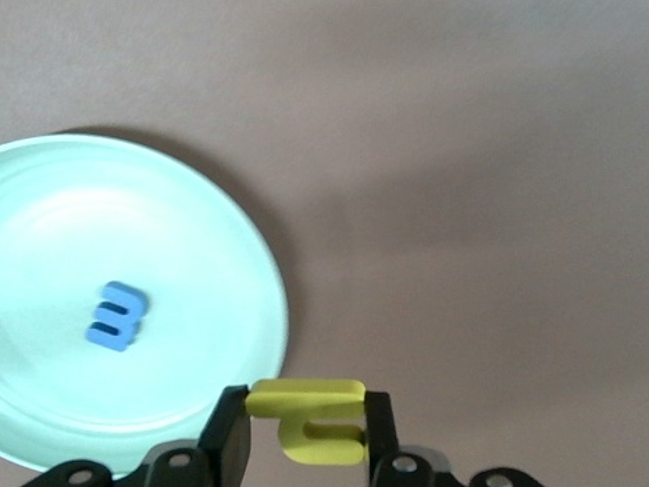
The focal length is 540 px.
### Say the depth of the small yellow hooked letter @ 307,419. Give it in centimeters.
I'd say 15.2 cm.

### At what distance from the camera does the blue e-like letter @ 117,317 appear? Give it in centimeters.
It's 30.0 cm away.

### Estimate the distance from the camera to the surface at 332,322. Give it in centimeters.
Depth: 32.2 cm.

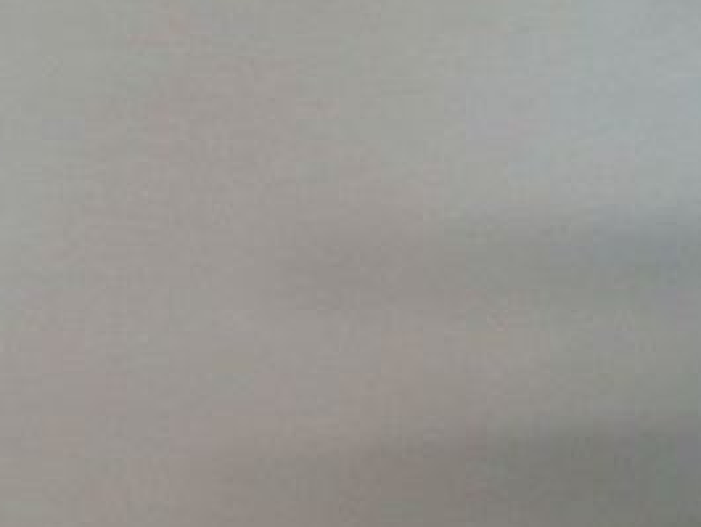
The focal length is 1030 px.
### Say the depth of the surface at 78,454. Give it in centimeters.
I'd say 35.8 cm.

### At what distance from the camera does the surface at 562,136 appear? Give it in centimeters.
It's 37.7 cm away.

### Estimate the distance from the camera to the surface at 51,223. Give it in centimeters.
Depth: 35.0 cm.

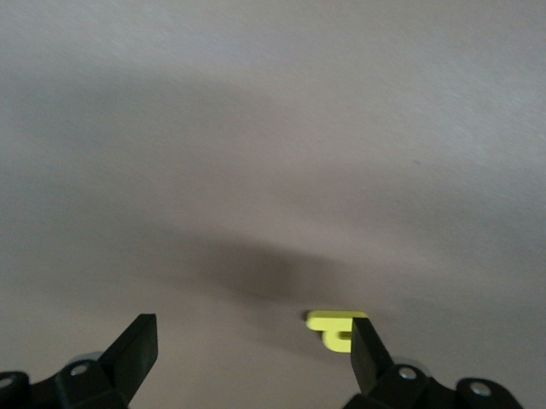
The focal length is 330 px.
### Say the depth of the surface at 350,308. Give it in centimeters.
I'd say 19.3 cm.

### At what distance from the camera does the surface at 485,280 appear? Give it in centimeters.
It's 18.1 cm away.

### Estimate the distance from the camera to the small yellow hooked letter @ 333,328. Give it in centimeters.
Depth: 19.0 cm.

